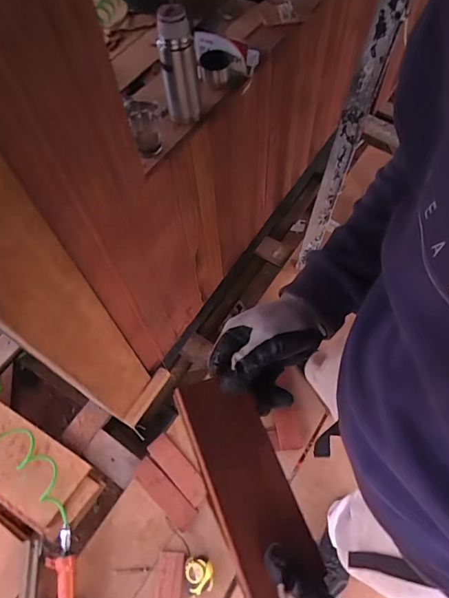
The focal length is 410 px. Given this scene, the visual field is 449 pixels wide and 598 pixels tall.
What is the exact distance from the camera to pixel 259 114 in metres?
1.059

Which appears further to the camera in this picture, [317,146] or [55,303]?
[317,146]

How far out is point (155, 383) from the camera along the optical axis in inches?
45.62

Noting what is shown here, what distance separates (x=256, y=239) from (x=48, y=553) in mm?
1116

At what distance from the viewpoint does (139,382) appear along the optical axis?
112.7cm

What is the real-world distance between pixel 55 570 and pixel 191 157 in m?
1.063

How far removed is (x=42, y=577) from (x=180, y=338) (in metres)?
0.696

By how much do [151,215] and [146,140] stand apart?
160 millimetres

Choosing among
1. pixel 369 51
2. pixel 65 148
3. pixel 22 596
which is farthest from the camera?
pixel 22 596

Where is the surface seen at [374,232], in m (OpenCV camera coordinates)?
(0.152, -0.067, 0.401)

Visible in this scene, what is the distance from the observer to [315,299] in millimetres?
400

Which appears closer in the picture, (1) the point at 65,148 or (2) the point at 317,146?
(1) the point at 65,148

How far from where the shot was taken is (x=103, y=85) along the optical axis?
57.8 cm

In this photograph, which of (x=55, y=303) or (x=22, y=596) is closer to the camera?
(x=55, y=303)

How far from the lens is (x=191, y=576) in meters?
1.031

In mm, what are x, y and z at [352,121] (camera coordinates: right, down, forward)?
(296, -412, 920)

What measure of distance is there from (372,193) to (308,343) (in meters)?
0.172

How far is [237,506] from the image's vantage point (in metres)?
0.374

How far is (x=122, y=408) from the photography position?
43.27 inches

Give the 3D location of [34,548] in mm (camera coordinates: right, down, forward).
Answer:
(-490, 646, 1084)

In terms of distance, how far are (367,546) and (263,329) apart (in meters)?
0.439

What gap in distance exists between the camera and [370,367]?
0.307 meters

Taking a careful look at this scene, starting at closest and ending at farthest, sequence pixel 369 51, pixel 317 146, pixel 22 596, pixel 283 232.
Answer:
pixel 369 51 < pixel 22 596 < pixel 317 146 < pixel 283 232
